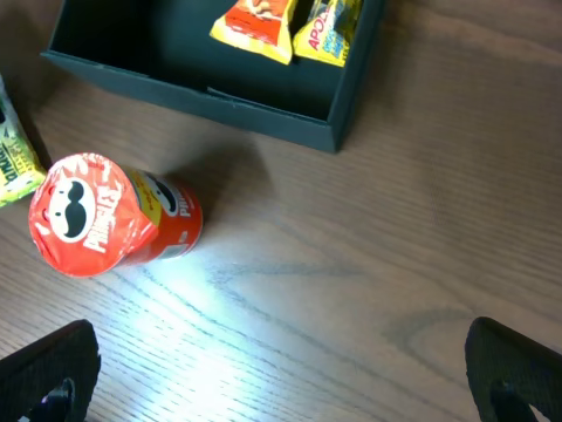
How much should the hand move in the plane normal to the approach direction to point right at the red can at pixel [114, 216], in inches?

left: 3.6 / down: 0.8

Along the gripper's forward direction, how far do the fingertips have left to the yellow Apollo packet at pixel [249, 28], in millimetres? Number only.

237

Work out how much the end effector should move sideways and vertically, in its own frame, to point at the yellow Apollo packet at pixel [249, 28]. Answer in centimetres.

left: 2.1 / up: 7.6

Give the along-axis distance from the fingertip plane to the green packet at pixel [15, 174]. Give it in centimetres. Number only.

22.9

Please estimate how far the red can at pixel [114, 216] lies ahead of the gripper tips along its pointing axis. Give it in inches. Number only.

4.7

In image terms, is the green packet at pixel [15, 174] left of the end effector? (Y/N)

Y

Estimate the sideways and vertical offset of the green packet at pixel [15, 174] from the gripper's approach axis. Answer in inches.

left: 8.8 / down: 1.3

